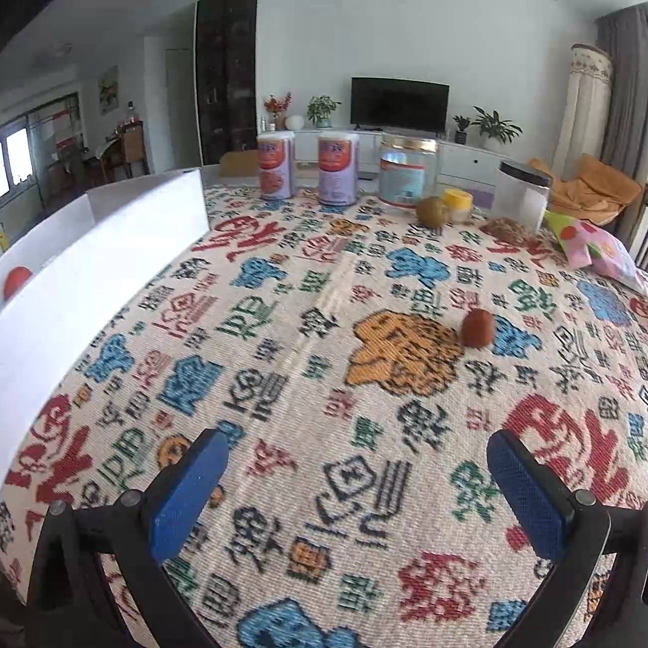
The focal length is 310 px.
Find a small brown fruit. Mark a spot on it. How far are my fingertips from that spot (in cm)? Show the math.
Where the fingertips would meet: pixel (358, 427), depth: about 12.9 cm
Small brown fruit: pixel (479, 322), depth: about 22.9 cm
Ahead = object depth - fingertip depth = 22.9 - 12.9 = 10.0 cm
Right of the fingertips: about 9.7 cm
Down from the fingertips: about -5.2 cm
Straight-line distance = sqrt(ahead^2 + right^2 + down^2) = sqrt(10.0^2 + 9.7^2 + (-5.2)^2) = 14.9 cm
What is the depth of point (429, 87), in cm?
192.5
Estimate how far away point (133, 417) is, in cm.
17.9
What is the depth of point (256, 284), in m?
0.30
